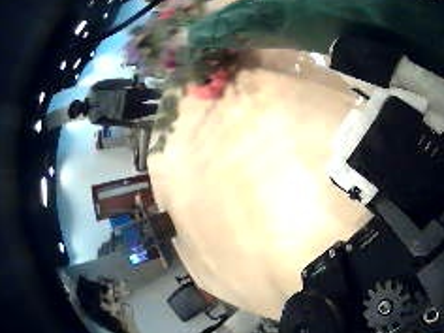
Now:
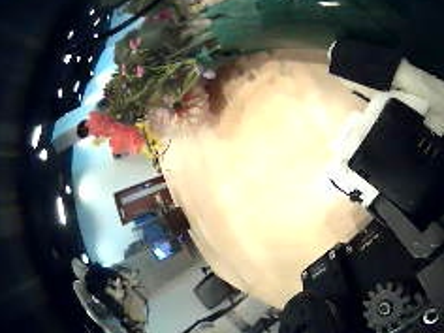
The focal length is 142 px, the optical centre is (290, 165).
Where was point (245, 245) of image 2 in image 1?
[261, 255]
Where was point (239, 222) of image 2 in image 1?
[262, 231]
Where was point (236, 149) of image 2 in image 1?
[281, 153]
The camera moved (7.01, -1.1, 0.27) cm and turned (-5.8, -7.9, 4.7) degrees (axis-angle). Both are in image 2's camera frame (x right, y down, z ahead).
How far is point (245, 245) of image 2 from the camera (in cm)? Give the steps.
Match in image 1: (261, 255)
Lens distortion: too large to triangulate
Estimated depth ≈ 21.3 cm
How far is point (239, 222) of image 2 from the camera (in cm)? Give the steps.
Match in image 1: (262, 231)
Lens distortion: too large to triangulate
Estimated depth ≈ 19.7 cm
